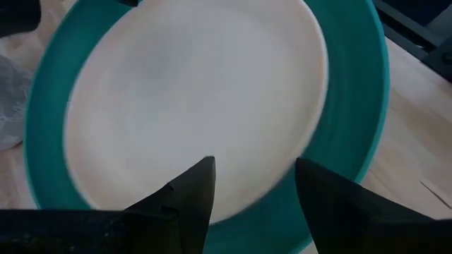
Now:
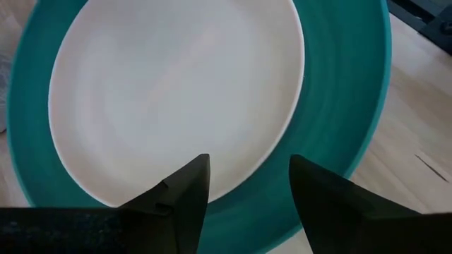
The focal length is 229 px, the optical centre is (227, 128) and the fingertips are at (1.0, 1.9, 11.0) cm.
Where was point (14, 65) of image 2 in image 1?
[37, 73]
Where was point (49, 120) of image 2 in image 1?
[65, 124]
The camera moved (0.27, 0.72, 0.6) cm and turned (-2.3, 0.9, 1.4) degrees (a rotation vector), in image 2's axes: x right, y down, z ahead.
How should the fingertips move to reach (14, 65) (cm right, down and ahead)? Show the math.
Match in image 1: (37, 73)
Lens distortion: too large to triangulate
Depth by eye ~ 18.1 cm
Right of the camera ~ -17.1 cm
Down from the camera ~ -5.1 cm
From the fingertips = (right, down, depth) - fingertips = (-17.1, -5.1, 18.1) - (1.0, 1.9, 11.0) = (-18.1, -7.0, 7.1) cm
Between the fingers? no
